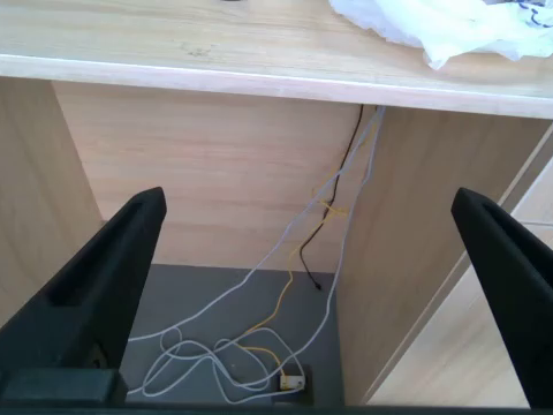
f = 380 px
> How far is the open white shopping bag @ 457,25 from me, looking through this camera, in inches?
Roughly 13.2 inches
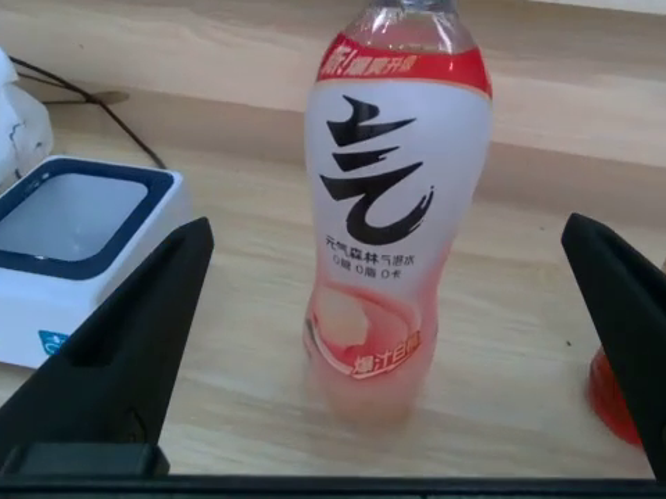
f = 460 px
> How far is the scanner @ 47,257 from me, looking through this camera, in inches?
Roughly 9.3 inches
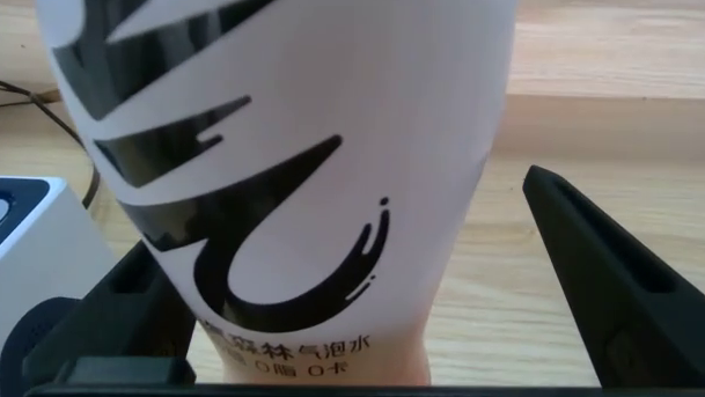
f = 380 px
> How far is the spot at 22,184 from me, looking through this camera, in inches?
Roughly 6.8 inches
